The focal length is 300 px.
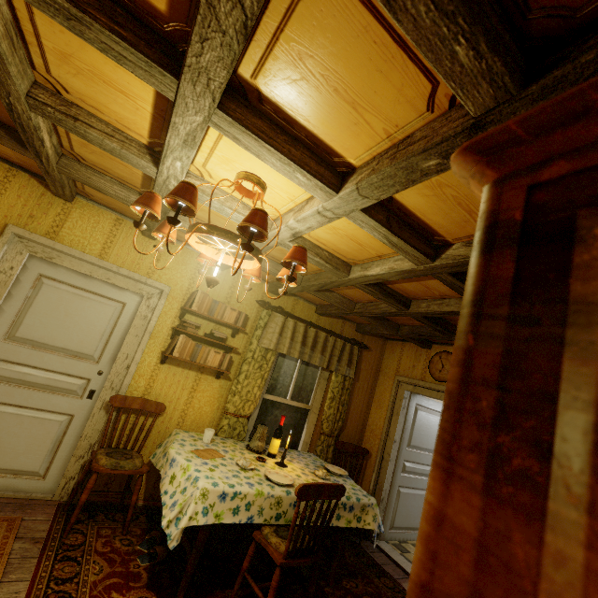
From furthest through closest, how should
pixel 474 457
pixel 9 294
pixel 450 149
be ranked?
pixel 9 294
pixel 450 149
pixel 474 457

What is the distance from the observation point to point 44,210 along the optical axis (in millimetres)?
2990

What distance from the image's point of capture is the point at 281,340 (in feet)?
13.2

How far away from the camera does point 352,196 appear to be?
5.04 feet

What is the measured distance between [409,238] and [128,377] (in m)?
3.14

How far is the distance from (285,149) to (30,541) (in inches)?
137

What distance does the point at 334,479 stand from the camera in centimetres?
338

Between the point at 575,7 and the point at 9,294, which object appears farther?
the point at 9,294

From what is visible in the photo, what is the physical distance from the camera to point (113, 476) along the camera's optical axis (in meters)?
3.18

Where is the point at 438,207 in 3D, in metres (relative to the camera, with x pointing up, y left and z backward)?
(0.49, -0.75, -1.61)

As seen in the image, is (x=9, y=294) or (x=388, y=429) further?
(x=388, y=429)

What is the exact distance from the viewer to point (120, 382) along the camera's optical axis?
3.25 meters

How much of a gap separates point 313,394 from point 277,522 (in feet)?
6.77

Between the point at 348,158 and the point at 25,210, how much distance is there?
3255mm

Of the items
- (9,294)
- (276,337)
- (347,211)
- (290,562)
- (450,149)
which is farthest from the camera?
(276,337)

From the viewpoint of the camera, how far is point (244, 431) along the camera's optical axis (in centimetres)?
378

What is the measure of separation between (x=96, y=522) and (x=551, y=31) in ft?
14.1

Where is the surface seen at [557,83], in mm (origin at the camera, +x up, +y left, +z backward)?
(574, -688, -796)

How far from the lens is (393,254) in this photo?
227 centimetres

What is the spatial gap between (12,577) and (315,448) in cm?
317

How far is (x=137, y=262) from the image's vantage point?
3.39 m

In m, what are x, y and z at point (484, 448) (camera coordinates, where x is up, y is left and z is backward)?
(-0.13, -0.16, -0.25)

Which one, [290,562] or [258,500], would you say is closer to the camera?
[290,562]
